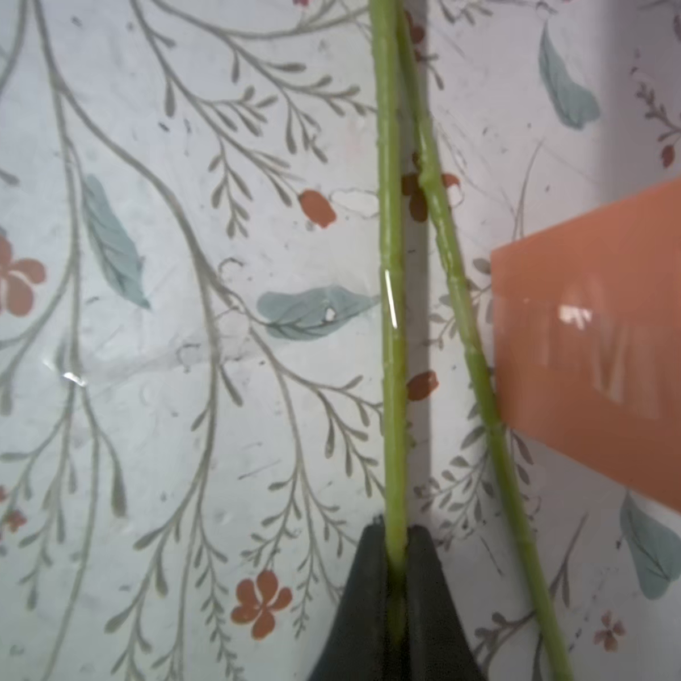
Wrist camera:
L/R offset to the orange dispenser at (633, 294) = 3.5cm right.
estimated depth of the orange dispenser at (633, 294) = 5.7cm.
